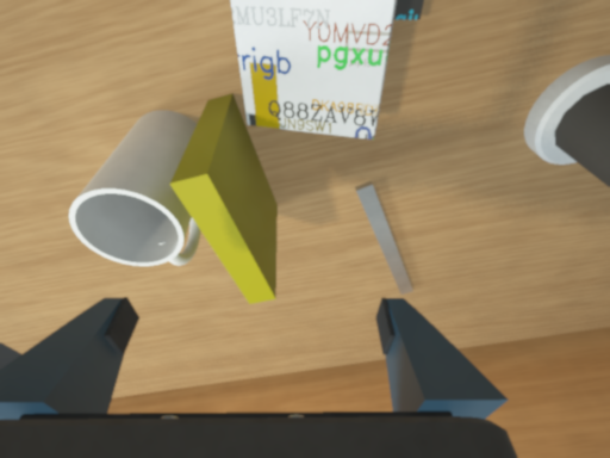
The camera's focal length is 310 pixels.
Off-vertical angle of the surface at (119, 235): 0 deg
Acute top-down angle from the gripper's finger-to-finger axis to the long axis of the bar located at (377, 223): 64 deg
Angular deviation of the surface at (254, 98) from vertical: 72 deg
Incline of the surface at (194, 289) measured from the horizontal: 0 deg
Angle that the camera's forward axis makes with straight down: 43 deg
